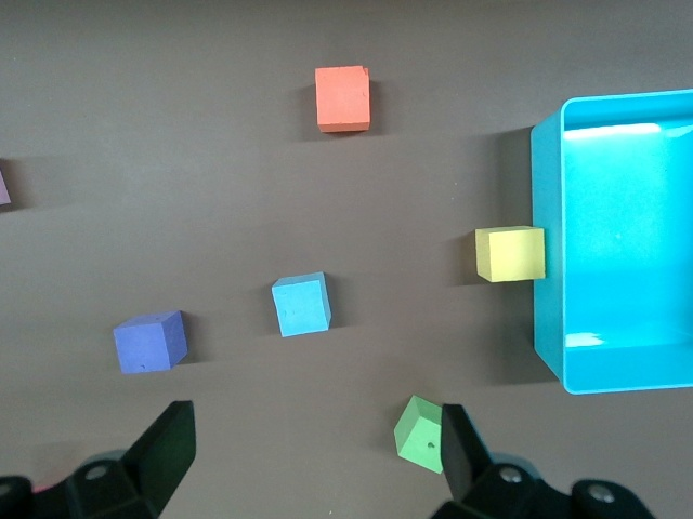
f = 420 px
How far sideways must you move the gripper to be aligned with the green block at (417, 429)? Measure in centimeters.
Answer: right: 9.9 cm
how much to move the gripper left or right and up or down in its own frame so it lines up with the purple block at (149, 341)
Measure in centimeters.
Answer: left: 22.9 cm and down: 7.7 cm
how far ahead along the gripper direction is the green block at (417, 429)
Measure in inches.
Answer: about 13.2 in
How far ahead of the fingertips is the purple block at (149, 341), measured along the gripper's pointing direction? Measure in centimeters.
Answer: about 34.0 cm
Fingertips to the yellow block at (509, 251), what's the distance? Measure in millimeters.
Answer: about 382 mm
